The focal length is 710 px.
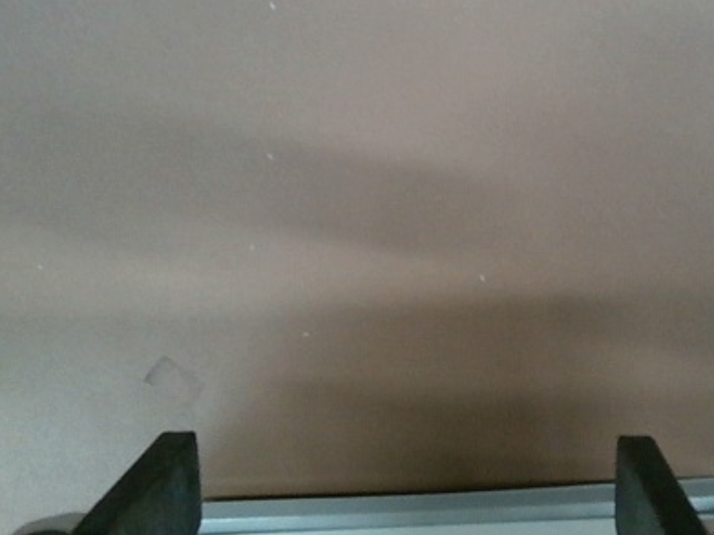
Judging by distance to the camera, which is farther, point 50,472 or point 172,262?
point 50,472

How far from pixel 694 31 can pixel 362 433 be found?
0.734 feet

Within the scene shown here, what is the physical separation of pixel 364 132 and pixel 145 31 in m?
0.09

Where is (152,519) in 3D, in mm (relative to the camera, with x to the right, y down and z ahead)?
(-37, 46, 140)

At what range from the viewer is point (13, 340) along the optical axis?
347mm

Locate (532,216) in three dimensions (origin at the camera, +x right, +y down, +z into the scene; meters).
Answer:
(0.067, -0.020, 0.265)

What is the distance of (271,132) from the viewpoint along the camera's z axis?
0.27 m

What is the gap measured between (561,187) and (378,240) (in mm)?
75

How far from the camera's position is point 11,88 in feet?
0.92

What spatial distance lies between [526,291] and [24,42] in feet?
0.69

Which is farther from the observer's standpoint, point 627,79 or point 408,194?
point 408,194

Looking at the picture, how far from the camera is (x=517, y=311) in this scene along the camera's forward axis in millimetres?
288

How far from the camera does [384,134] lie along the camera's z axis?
260 millimetres

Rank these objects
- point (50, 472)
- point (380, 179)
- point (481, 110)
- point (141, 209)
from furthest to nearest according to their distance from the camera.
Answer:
point (50, 472) → point (141, 209) → point (380, 179) → point (481, 110)

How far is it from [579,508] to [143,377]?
0.682 ft

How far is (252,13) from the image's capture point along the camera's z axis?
0.811 feet

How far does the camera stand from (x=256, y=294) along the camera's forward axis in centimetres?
30.8

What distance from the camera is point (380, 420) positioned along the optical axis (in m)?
0.33

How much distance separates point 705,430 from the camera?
0.987 feet

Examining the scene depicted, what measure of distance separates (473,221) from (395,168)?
1.45 inches

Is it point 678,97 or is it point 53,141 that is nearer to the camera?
point 678,97

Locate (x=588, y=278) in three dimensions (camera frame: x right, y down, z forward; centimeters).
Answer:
(9.2, 0.5, 27.4)

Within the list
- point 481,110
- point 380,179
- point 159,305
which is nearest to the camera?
point 481,110
